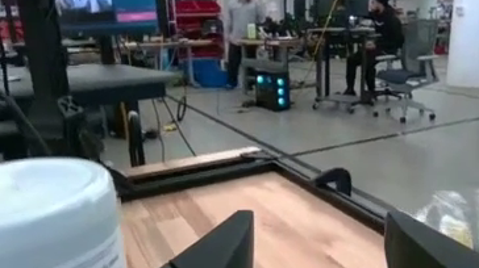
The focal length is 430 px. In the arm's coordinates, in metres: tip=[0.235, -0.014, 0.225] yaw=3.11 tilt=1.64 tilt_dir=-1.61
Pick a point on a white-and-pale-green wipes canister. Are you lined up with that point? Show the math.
White-and-pale-green wipes canister: at (4, 237)
Where the gripper would land if it went straight down: below the picture
Offset right in the picture ~ -0.139 m
Offset up in the picture ~ 0.078 m
Picture right, in the arm's axes = (cos(yaw), sin(yaw)) = (cos(3.11), sin(3.11)) = (-1.000, 0.032)
Picture up, in the arm's axes = (-sin(yaw), cos(yaw)) = (-0.032, -1.000)
Move = offset right * picture right + offset up * picture up = -0.139 * (-1.000, 0.032) + 0.078 * (-0.032, -1.000) = (0.137, -0.082) m
Goal = tip + move = (0.235, -0.014) + (0.137, -0.082) = (0.372, -0.096) m
Distance to move = sqrt(0.137**2 + (-0.082)**2) = 0.160 m
Lined up (within 0.02 m)? 0.160 >= 0.02, so no
